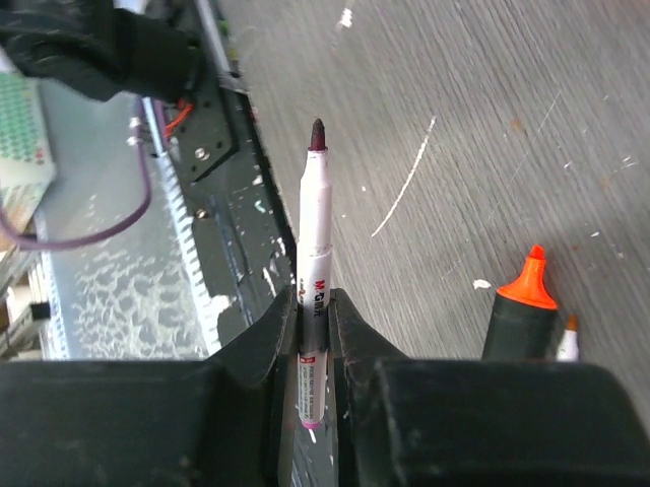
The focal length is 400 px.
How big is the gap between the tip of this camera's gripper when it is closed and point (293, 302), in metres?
0.03

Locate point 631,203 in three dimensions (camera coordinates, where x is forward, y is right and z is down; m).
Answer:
(0.172, 0.136, -0.020)

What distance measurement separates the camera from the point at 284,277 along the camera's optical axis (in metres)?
0.30

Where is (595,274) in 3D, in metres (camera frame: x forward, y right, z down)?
(0.181, 0.127, 0.012)

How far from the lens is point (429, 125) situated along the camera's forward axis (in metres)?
0.23

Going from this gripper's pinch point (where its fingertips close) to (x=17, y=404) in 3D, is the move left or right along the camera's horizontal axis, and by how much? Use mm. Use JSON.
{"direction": "left", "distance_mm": 22}

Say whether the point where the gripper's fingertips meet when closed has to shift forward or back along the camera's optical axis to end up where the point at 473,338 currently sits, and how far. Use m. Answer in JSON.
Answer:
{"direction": "forward", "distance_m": 0.068}

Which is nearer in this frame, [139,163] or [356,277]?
[356,277]

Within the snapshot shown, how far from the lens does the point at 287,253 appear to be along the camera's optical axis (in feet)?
0.99

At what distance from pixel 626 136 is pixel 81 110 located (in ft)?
1.90

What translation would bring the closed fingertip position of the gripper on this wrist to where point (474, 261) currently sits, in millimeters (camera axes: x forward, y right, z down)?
(66, 86, -11)

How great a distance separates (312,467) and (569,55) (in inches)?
11.86

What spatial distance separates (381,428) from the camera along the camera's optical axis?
3.9 centimetres

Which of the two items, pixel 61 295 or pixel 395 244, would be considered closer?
pixel 395 244

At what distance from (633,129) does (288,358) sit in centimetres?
18.3

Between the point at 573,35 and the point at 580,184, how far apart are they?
2.73 inches

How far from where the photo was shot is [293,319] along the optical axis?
0.356 feet

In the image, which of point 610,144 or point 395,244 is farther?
point 395,244

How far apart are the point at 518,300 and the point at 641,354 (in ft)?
0.17

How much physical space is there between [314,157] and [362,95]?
0.575ft

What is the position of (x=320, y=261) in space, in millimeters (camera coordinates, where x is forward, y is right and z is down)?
(114, 0, 4)

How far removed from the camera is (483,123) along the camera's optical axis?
8.24 inches

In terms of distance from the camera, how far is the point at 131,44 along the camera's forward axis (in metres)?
0.30

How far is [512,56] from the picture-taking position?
0.654 feet

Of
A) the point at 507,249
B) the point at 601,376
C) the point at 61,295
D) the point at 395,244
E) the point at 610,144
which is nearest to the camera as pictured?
the point at 601,376

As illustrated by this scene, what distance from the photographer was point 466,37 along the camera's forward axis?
0.699 ft

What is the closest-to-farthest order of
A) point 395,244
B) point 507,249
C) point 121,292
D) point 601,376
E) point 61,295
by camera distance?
1. point 601,376
2. point 507,249
3. point 395,244
4. point 121,292
5. point 61,295
